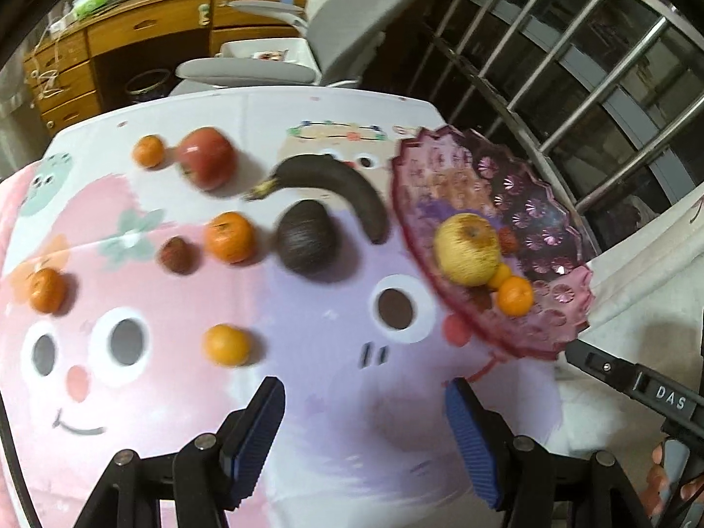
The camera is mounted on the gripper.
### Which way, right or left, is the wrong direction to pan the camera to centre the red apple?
right

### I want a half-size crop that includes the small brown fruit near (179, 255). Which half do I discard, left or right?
right

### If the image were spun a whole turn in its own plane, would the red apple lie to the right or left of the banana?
left

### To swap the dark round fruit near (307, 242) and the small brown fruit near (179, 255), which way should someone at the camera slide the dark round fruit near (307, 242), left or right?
left

